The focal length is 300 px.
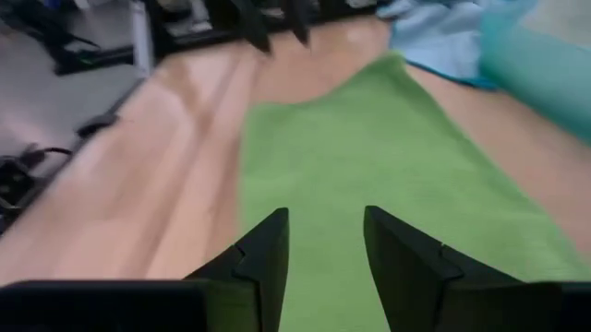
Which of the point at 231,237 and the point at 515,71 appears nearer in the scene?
the point at 231,237

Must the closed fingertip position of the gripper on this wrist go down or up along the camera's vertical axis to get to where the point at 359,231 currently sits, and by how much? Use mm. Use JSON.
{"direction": "down", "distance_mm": 29}

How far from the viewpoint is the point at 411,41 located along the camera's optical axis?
0.429 meters

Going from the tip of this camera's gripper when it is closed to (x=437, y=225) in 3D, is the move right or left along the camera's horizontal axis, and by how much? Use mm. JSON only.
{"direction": "right", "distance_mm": 89}

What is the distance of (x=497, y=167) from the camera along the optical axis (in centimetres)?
23.9

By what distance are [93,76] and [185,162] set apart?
19.12 inches

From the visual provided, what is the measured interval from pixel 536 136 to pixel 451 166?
82 mm

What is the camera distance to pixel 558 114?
25.8cm

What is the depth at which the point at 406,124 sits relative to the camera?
11.92 inches

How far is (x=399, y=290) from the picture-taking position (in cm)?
7.8

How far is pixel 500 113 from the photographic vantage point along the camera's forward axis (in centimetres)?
28.6

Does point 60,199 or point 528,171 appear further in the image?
point 60,199

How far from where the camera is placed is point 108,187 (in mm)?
323

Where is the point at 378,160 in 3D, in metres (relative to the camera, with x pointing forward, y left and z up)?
(0.272, -0.074, 0.006)

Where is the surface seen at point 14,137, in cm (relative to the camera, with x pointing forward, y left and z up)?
(47.8, 45.4, 4.7)

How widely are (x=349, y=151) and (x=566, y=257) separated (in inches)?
6.74

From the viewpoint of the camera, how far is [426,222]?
214 mm

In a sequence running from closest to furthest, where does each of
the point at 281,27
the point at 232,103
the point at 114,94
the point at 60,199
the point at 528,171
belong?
the point at 528,171
the point at 60,199
the point at 232,103
the point at 114,94
the point at 281,27

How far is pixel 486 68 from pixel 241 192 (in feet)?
0.961

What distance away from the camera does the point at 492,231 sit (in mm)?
199

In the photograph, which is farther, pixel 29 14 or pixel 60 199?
pixel 29 14

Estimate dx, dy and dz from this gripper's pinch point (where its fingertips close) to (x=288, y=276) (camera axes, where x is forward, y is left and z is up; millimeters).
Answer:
(96, 16, -56)

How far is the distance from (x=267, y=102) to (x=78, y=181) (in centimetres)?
24.0

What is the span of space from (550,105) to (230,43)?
1.779 ft

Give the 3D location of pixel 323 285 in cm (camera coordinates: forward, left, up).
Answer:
(19.5, -1.8, -7.7)

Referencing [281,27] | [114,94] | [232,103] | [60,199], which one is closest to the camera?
[60,199]

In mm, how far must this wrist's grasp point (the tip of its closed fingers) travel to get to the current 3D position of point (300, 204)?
143
